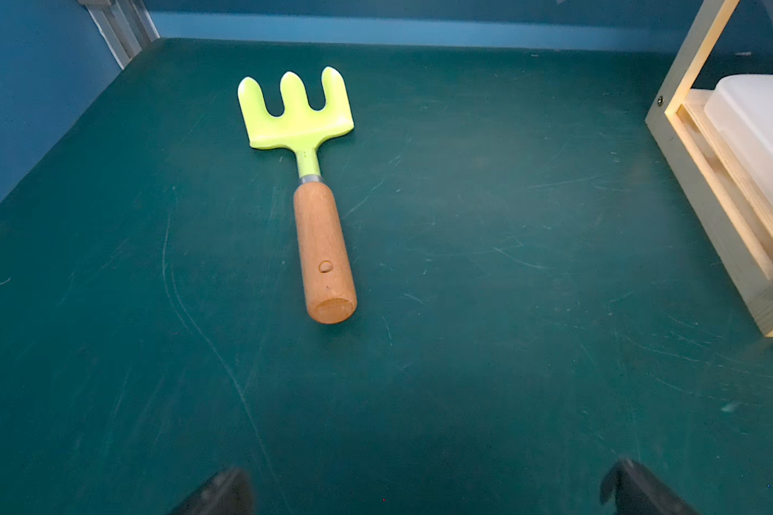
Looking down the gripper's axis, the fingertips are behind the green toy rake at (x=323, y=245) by 9cm.
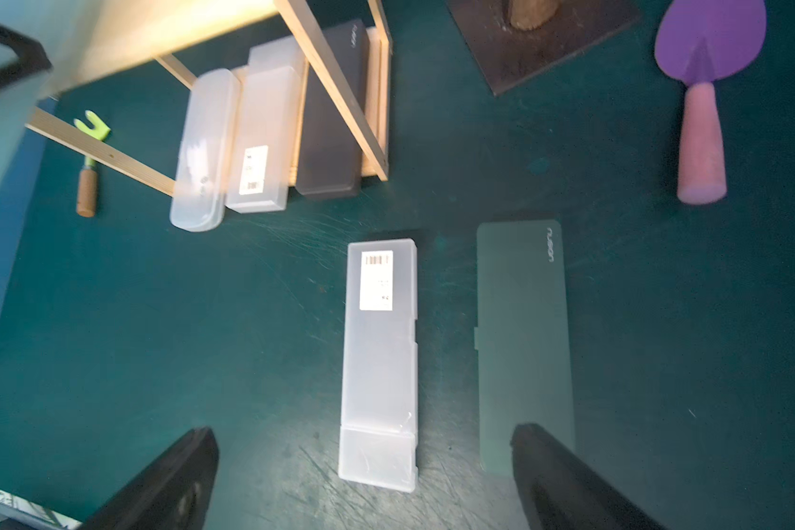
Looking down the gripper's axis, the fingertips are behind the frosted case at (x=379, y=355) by 18cm.
